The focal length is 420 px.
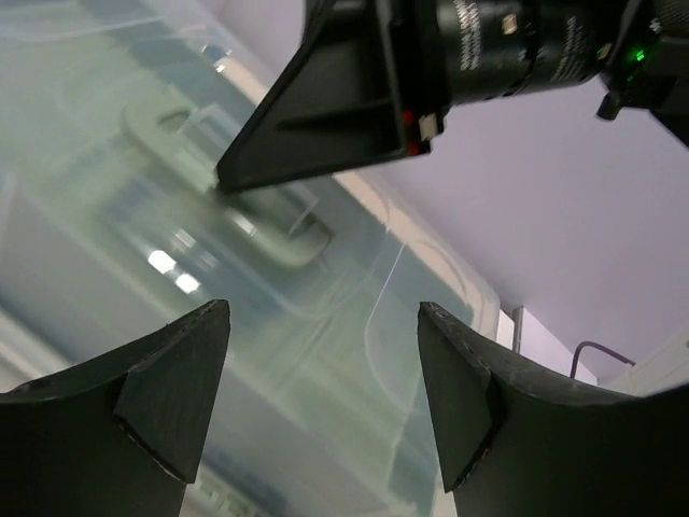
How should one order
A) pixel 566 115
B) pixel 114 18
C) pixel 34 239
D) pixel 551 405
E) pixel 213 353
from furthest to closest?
pixel 566 115, pixel 114 18, pixel 34 239, pixel 213 353, pixel 551 405

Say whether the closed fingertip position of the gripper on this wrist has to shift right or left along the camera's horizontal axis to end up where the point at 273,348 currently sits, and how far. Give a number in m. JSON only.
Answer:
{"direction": "left", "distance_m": 0.024}

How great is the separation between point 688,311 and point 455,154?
47.8 cm

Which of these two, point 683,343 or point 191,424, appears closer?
point 191,424

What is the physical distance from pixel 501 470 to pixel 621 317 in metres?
0.844

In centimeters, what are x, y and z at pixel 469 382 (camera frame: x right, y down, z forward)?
(2.8, 2.5, 8.8)

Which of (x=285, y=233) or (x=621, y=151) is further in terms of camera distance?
(x=621, y=151)

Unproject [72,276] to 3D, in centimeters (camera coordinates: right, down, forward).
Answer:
(-12.6, 0.7, 20.1)

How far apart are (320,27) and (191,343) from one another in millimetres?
133

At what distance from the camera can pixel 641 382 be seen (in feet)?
1.440

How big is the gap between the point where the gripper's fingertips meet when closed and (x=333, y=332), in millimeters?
64

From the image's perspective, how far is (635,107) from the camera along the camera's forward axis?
8.35 inches

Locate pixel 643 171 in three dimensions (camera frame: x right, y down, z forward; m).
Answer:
(0.449, -0.133, 0.611)

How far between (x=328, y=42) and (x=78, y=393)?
0.524 feet

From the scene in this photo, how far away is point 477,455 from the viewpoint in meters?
0.084

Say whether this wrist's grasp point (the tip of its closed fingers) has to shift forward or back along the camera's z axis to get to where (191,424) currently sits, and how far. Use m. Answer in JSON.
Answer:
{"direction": "back", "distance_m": 0.036}

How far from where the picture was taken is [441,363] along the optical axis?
111mm

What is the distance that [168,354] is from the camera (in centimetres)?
9.8

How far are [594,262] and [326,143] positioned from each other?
2.283 ft

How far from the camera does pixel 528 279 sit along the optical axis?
77.8 centimetres

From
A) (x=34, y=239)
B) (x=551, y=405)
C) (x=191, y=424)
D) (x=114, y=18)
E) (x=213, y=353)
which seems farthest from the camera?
(x=114, y=18)

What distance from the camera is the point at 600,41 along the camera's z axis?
0.204m

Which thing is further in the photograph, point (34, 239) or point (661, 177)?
point (661, 177)

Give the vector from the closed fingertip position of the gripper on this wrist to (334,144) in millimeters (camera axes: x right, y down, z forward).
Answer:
(4, -68, 34)

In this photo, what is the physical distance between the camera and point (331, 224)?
0.249 meters

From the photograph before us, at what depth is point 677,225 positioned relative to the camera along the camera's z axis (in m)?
0.637

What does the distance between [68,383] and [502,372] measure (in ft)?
0.267
